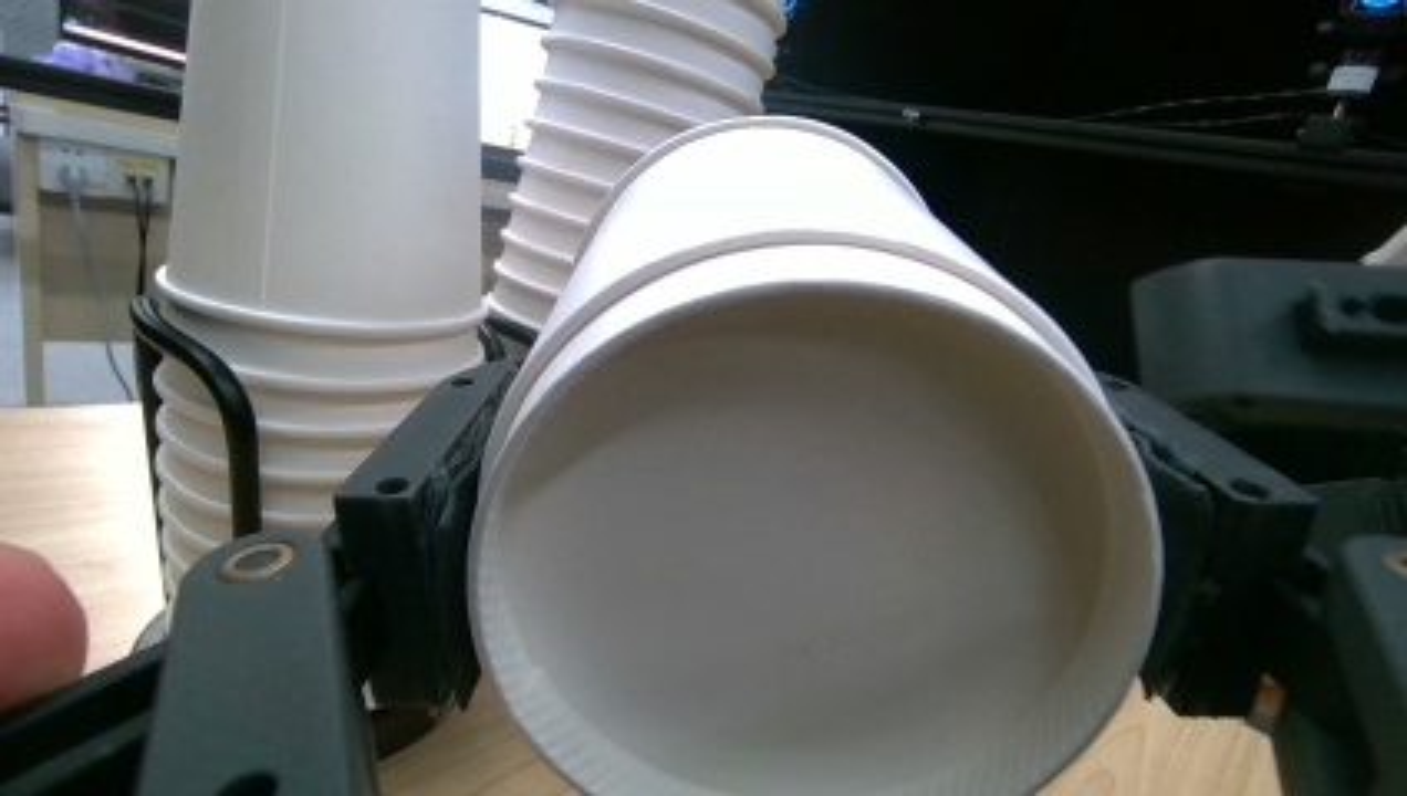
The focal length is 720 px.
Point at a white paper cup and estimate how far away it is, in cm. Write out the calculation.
Pixel: (814, 555)
Edges: (476, 520), (1153, 520)
Apparent span = 1153 - 476 = 677 px
Physical span ≈ 6.4 cm
Distance = focal length × physical span / apparent span = 720 × 6.4 / 677 = 6.8 cm
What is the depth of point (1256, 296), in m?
0.102
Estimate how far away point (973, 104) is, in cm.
118.5
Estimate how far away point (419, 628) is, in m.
0.074
